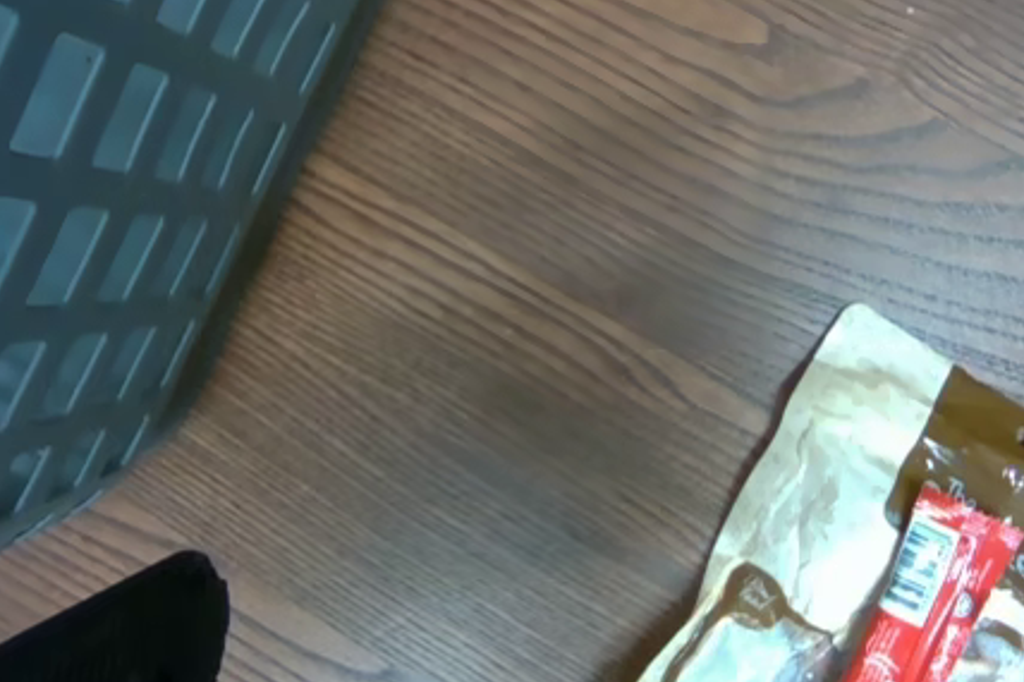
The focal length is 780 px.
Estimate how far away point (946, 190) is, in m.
0.280
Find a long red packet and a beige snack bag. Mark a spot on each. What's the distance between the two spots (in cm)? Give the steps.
Long red packet: pixel (960, 544), depth ≈ 26.0 cm
Beige snack bag: pixel (896, 427), depth ≈ 27.4 cm
Gap in the image plane ≈ 4.1 cm
Depth gap = 27.4 - 26.0 = 1.4 cm
Straight-line distance = √(gap in the image plane² + depth gap²) = √(4.1² + 1.4²) = 4.3 cm
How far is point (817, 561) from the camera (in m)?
0.269
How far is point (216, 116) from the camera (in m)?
0.211
